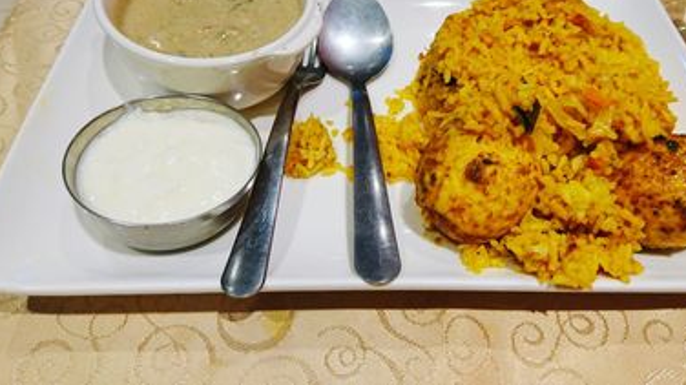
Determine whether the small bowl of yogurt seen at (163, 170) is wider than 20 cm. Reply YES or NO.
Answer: NO.
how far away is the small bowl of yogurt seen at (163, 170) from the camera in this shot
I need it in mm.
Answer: 415 mm.
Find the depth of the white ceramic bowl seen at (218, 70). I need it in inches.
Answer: 17.1 in.
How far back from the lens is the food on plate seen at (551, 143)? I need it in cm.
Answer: 42.2 cm.
